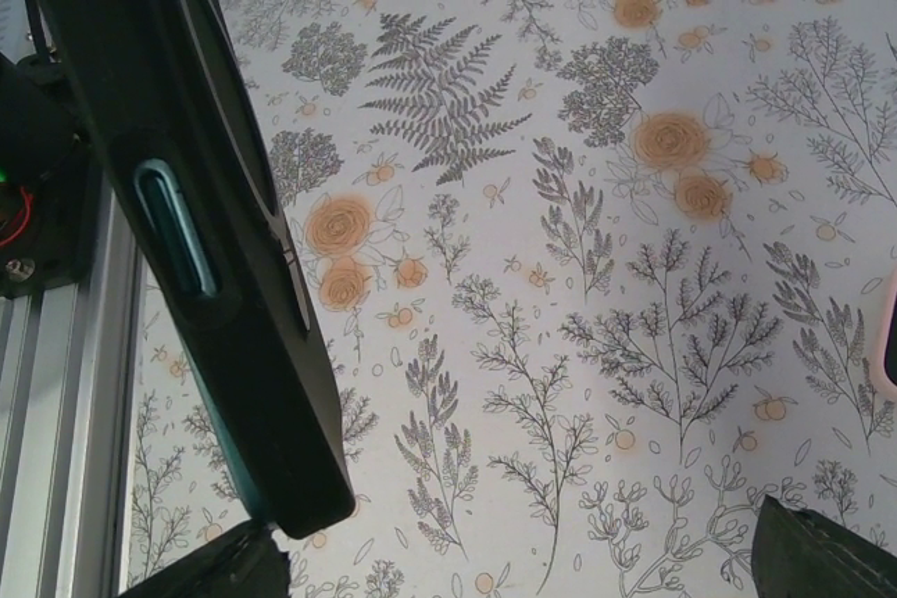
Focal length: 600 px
- distance from fingertips to the pink phone case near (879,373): 22.7 centimeters
